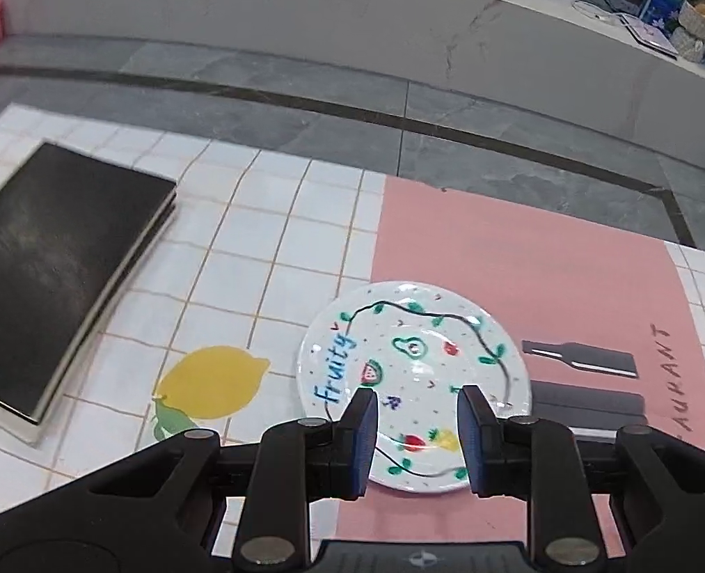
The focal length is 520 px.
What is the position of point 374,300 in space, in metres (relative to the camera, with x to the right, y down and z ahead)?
(0.015, 0.009, 0.344)

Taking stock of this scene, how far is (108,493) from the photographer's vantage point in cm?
7.6

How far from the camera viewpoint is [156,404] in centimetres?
28.6

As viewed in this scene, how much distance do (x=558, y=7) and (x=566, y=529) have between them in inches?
57.44

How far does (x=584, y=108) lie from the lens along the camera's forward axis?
129.9 centimetres

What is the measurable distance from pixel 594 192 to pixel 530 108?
1.072 ft

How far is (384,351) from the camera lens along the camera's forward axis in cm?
32.5

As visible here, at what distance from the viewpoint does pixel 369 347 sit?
0.324 m

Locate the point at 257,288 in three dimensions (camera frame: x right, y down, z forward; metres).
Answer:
(-0.065, 0.002, 0.349)

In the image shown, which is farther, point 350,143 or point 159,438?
point 350,143

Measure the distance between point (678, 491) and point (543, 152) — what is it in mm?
1302

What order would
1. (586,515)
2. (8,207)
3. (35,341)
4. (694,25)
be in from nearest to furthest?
(586,515) → (35,341) → (8,207) → (694,25)

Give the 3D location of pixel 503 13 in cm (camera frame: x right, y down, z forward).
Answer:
(36.3, -68.9, 113.8)

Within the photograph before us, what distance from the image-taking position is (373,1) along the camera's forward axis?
1162mm

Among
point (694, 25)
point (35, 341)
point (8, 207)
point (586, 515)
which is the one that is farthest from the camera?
point (694, 25)

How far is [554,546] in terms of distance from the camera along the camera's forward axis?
0.191 ft

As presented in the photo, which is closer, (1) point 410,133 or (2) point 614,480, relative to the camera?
(2) point 614,480

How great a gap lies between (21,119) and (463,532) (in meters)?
0.534

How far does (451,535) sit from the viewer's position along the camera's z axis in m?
0.261

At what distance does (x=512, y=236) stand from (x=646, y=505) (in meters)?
0.372

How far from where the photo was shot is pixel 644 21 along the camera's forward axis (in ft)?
4.105

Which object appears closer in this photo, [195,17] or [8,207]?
[8,207]

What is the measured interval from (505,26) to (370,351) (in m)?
1.153
